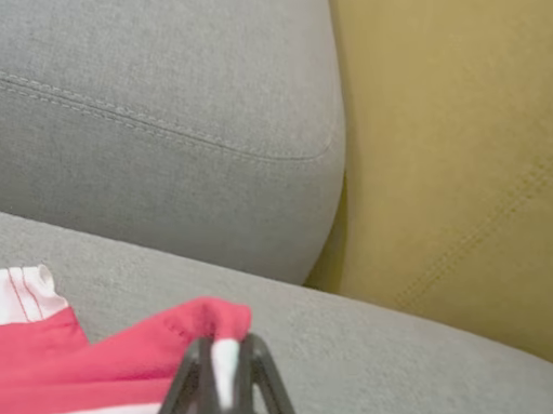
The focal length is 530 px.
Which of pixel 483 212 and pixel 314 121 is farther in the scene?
pixel 314 121

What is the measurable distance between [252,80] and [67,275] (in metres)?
0.249

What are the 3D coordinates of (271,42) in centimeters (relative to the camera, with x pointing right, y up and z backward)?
(-0.6, 13.4, -47.8)

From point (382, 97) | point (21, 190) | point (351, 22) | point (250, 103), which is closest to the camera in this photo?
point (21, 190)

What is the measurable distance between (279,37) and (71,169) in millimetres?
228

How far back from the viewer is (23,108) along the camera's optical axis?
33.6cm

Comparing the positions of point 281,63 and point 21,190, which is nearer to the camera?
point 21,190

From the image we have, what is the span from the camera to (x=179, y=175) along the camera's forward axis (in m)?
0.376

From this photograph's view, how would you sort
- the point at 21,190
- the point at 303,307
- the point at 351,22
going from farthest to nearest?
1. the point at 351,22
2. the point at 21,190
3. the point at 303,307

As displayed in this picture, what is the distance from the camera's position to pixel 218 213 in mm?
395

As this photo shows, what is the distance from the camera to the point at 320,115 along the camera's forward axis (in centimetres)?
45.4

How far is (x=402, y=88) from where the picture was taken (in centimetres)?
46.8

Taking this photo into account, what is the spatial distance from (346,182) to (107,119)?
22.7 centimetres

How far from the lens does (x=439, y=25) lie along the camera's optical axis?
1.471 feet

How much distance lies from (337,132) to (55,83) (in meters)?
0.220

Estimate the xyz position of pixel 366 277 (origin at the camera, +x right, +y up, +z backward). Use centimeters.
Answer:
(7.2, -5.7, -44.0)

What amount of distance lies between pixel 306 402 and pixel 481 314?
8.81 inches

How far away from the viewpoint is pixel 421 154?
419 millimetres

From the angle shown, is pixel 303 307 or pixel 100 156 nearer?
pixel 303 307

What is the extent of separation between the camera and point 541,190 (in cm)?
33.6

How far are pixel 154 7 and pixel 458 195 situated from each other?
0.853ft

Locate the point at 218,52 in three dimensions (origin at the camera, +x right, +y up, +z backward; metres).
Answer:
(-0.045, 0.115, -0.429)

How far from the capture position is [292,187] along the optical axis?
1.355 ft
